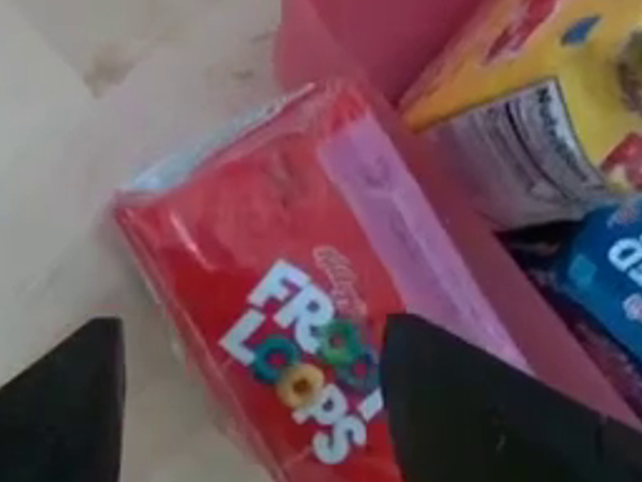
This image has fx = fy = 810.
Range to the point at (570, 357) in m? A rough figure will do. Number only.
0.20
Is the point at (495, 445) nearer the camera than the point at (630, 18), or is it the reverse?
point at (495, 445)
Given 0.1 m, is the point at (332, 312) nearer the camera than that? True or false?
False.
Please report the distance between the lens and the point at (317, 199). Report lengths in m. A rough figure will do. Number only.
0.14
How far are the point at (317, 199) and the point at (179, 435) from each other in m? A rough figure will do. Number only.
0.12
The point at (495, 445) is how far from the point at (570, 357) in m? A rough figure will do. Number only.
0.13
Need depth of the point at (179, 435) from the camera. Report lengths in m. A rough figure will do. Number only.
0.23
